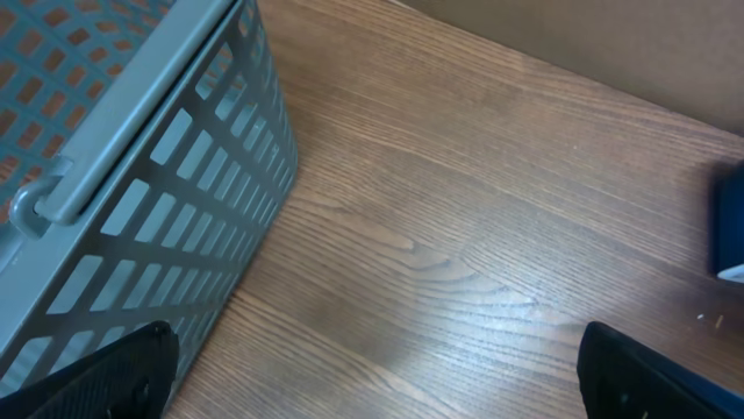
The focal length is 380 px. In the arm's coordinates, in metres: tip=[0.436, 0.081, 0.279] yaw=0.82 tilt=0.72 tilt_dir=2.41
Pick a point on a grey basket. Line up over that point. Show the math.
Grey basket: pixel (143, 214)
Spot straight below the gripper: (379, 321)
Gap right in the picture ~ -0.102 m
Gap up in the picture ~ 0.049 m
Picture right, in the arm's axes = (cos(yaw), sin(yaw)) = (cos(0.82), sin(0.82)) = (0.682, 0.731)
Picture up, in the arm's axes = (-sin(yaw), cos(yaw)) = (-0.731, 0.682)
Move = gap right * picture right + gap up * picture up = -0.102 * (0.682, 0.731) + 0.049 * (-0.731, 0.682) = (-0.105, -0.041) m
Goal = tip + move = (0.436, 0.081) + (-0.105, -0.041) = (0.331, 0.040) m
Length of the move = sqrt((-0.105)**2 + (-0.041)**2) = 0.113 m
Lined up before the move (within 0.02 m)? 0.113 >= 0.02, so no
